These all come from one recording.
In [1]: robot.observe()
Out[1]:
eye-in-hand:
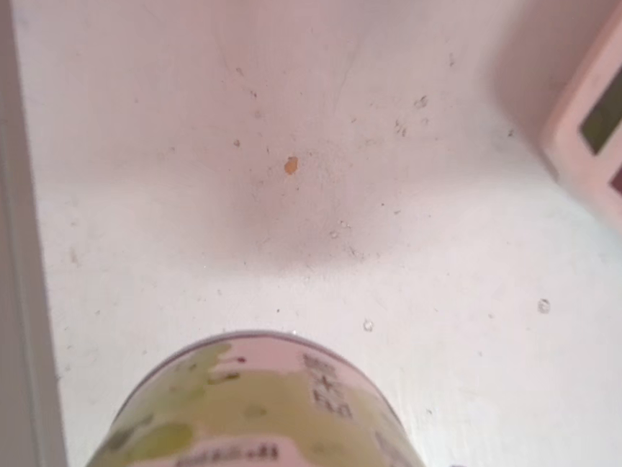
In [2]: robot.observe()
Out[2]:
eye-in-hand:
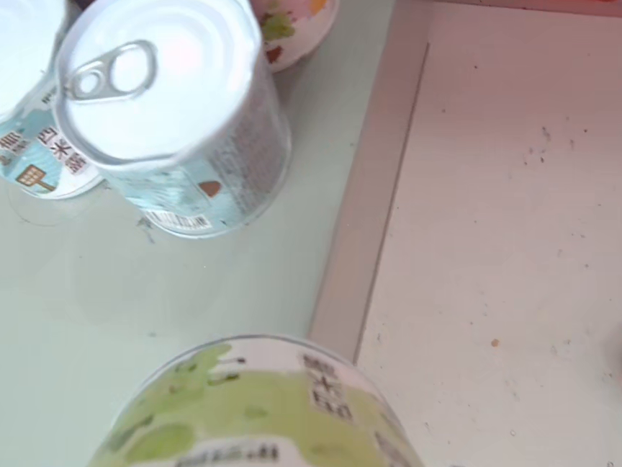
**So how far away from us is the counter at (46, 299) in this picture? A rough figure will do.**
8in.

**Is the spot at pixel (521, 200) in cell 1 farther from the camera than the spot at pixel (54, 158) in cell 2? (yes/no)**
Yes.

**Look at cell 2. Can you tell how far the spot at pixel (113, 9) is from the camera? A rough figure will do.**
7in.

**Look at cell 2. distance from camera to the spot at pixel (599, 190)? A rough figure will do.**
22in.

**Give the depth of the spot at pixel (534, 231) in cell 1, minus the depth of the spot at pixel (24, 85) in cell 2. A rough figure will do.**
3in.

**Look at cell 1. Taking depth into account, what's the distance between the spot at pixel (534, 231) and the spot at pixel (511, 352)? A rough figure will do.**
2in.

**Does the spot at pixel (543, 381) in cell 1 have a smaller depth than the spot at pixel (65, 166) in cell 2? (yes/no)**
No.

